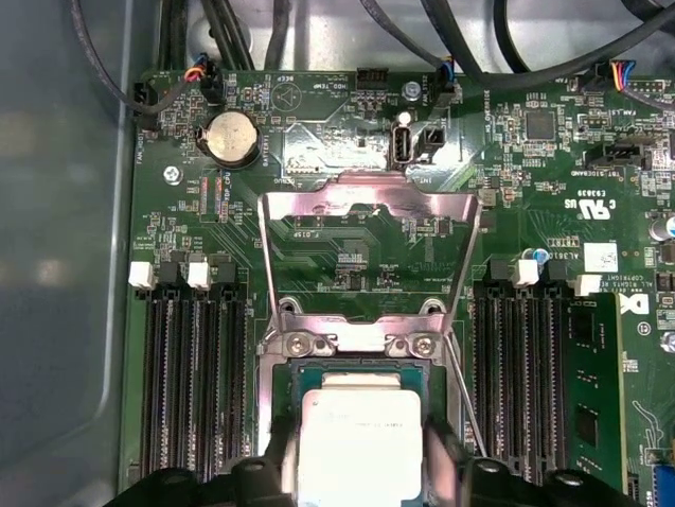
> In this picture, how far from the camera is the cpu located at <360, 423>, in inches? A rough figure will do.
6 inches
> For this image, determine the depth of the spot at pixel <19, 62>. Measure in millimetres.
111 millimetres
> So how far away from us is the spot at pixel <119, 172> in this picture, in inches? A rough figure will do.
6 inches
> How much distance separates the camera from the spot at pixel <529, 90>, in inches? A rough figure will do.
7 inches
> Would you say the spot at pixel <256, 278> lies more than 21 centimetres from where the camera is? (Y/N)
N
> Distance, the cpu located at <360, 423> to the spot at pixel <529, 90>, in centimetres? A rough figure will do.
15 centimetres
